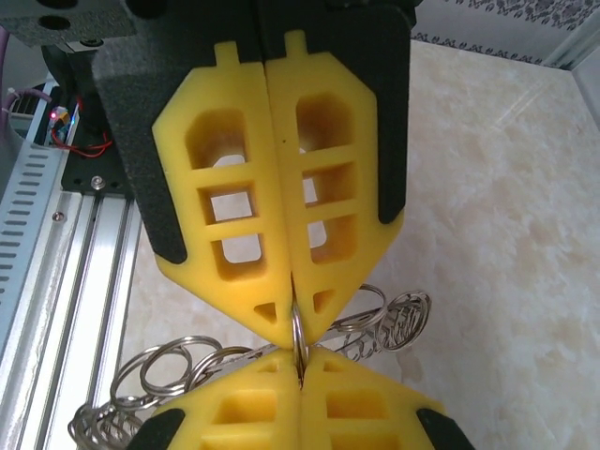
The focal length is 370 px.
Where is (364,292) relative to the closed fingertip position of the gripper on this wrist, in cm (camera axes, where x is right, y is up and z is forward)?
(6.8, -3.4, 30.5)

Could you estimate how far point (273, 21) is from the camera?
0.06 m

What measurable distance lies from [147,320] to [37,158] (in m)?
0.21

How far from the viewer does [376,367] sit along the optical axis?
0.37m

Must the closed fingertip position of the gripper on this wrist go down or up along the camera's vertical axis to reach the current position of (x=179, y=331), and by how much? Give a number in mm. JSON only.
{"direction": "down", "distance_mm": 59}

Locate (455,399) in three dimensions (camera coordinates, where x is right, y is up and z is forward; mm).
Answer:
(158, -174, 372)

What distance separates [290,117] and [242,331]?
313 millimetres

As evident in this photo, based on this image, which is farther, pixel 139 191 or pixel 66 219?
pixel 66 219

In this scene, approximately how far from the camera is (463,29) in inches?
26.89

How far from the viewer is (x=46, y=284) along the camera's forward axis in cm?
32.9

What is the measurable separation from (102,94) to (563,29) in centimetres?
89.8

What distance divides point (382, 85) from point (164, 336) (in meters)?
0.32

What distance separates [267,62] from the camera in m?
0.06

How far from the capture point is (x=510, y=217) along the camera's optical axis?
0.50m

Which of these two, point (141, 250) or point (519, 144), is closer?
point (141, 250)

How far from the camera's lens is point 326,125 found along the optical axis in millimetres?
81

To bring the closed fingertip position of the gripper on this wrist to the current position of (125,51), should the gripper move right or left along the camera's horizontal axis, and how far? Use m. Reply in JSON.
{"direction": "left", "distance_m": 0.029}

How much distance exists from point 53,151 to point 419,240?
41.9 centimetres

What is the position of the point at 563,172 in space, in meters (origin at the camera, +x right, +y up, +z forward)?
(0.406, 0.086, 0.562)

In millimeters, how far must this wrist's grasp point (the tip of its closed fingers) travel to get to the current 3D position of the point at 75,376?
296

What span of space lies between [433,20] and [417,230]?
0.45 m

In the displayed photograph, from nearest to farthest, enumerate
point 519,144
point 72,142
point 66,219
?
point 66,219 < point 72,142 < point 519,144

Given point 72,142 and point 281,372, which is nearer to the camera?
point 281,372

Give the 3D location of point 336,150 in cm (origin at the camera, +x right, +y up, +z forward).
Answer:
(0.7, 1.5, 7.3)

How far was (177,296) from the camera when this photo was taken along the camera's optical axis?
13.83 inches

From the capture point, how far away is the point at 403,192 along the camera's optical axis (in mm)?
79

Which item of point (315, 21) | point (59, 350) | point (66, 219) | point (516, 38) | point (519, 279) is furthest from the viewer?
point (516, 38)
